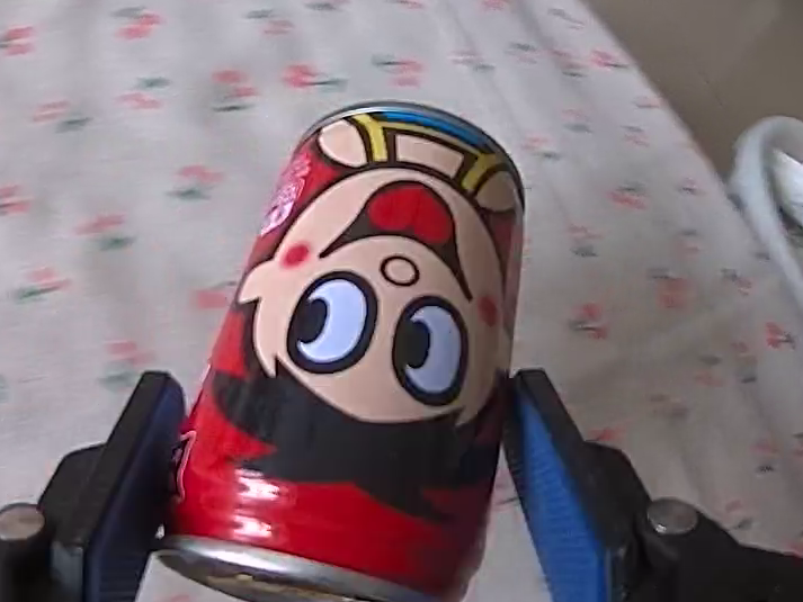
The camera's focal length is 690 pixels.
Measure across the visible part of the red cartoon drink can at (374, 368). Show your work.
Actual size: about 4.4 cm
Endpoints: (227, 312), (504, 419)
Size in the image = sqrt((504 - 227)^2 + (419 - 312)^2) = 297 px
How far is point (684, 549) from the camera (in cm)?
6.6
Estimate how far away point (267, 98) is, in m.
0.232
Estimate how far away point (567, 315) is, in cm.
21.3
